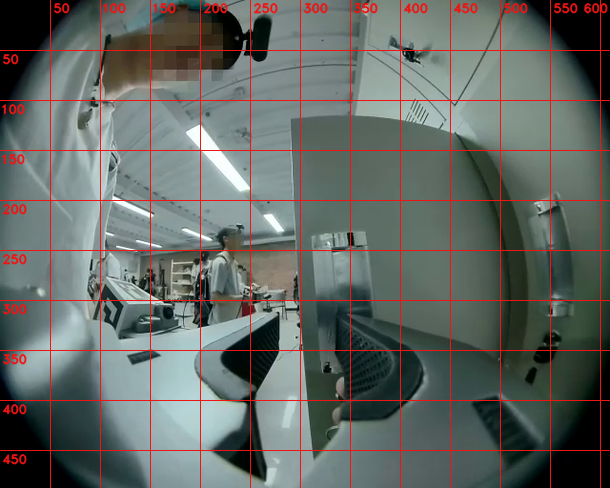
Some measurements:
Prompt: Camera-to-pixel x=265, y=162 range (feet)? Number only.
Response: 6.6

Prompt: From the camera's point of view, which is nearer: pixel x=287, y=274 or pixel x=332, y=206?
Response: pixel x=332, y=206

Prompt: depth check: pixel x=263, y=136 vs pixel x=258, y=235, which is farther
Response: pixel x=258, y=235

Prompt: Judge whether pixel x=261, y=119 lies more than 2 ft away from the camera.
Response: yes

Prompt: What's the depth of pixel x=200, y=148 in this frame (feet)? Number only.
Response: 3.8

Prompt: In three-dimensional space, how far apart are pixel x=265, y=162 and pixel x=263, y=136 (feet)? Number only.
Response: 1.6

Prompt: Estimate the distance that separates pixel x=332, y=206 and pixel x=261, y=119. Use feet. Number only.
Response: 6.3

